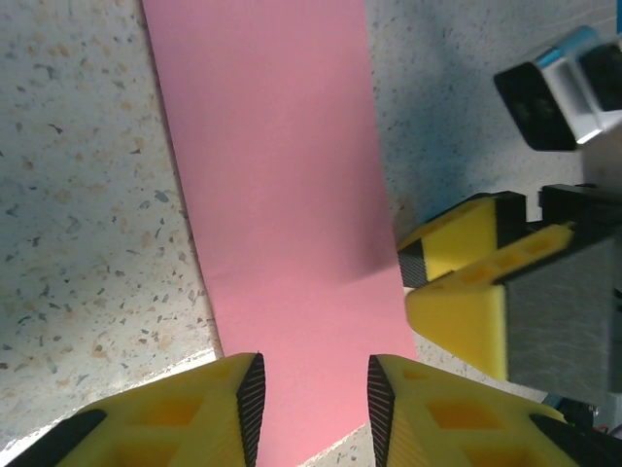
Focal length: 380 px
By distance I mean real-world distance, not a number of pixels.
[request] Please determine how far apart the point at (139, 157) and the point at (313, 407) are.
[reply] About 5.1 in, straight-line.
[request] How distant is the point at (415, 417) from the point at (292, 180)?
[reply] Around 4.4 in.
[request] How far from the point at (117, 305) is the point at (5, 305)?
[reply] Best guess: 1.1 in.
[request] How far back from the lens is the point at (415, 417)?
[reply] About 2.4 in.
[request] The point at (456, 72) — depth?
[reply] It's about 9.3 in away.
